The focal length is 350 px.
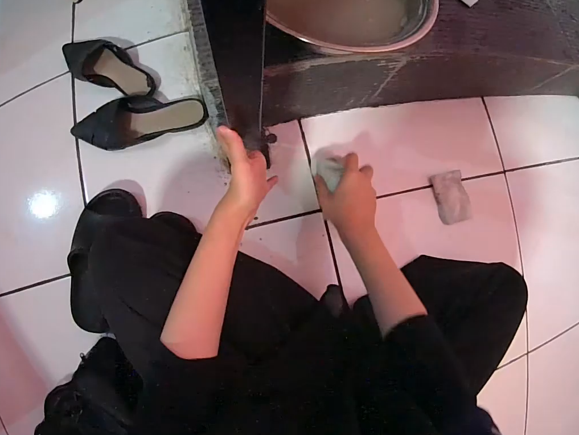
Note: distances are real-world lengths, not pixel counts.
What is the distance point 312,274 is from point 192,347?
0.271m

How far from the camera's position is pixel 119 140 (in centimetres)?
53.8

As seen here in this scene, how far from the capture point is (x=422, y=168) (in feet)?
1.975

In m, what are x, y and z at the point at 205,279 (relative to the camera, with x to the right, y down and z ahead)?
(-0.089, 0.065, 0.363)

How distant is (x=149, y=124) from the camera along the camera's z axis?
1.817ft

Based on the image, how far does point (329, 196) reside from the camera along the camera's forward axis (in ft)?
1.635

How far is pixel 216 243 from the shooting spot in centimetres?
37.7

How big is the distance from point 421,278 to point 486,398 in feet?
1.160

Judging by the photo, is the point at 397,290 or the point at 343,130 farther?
the point at 343,130

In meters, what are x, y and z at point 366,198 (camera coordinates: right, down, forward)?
(0.106, -0.028, 0.480)

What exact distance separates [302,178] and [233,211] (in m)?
0.220

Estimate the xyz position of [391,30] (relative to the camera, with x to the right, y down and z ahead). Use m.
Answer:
(0.122, -0.227, 0.368)

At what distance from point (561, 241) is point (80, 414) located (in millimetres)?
1031

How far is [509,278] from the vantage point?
48.9cm

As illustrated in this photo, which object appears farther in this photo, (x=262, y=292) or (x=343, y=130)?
(x=343, y=130)

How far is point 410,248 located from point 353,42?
370mm

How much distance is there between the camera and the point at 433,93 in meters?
0.595

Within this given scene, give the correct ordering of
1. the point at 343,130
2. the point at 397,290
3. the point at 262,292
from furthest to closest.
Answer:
the point at 343,130 → the point at 262,292 → the point at 397,290

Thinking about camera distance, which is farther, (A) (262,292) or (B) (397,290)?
(A) (262,292)

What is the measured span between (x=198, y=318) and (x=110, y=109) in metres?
0.408

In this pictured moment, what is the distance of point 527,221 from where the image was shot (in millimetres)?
625

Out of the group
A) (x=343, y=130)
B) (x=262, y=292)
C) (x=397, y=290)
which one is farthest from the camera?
(x=343, y=130)

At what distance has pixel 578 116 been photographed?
0.669 metres
